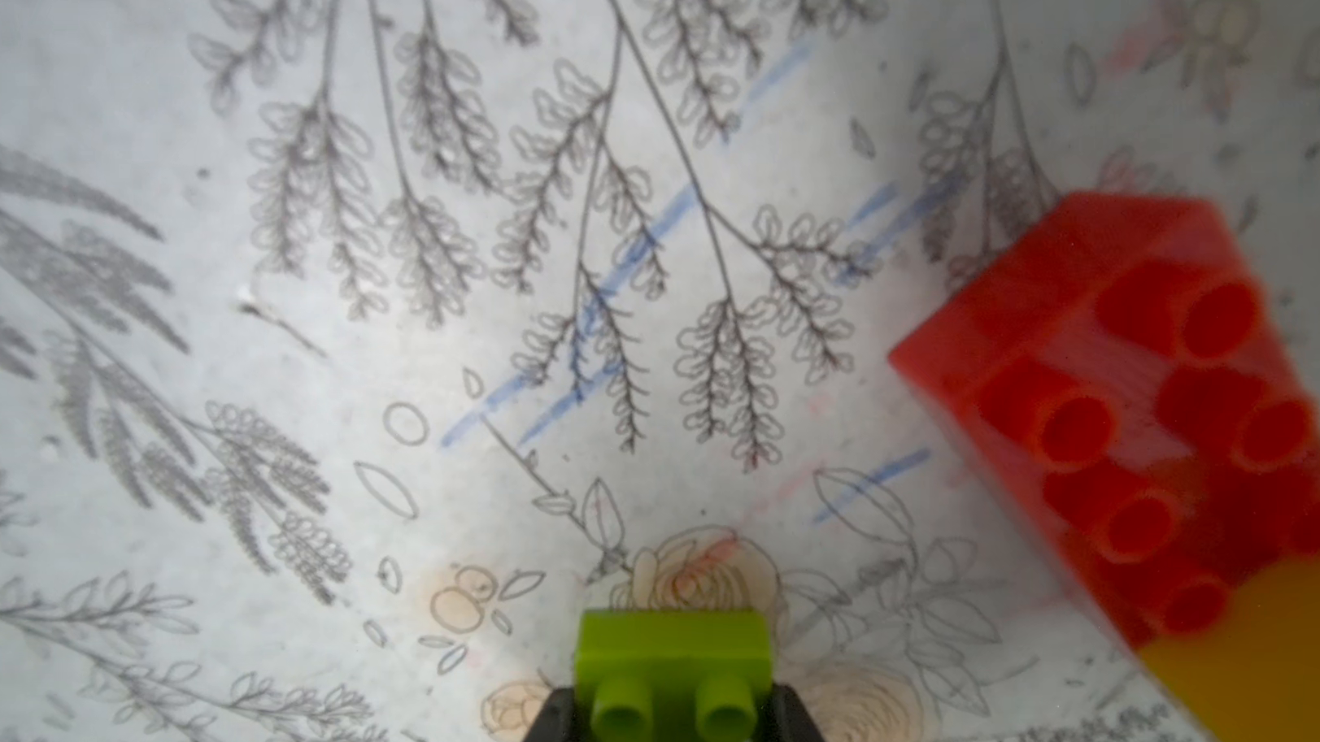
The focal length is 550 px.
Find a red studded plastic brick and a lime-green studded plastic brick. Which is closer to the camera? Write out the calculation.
Red studded plastic brick: at (1104, 362), depth ≈ 6.1 cm
Lime-green studded plastic brick: at (670, 670), depth ≈ 8.6 cm
Comparison: 6.1 < 8.6
Closer to the camera: red studded plastic brick
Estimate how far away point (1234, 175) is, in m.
0.072
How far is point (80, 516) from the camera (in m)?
0.083
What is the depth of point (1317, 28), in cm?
6.7
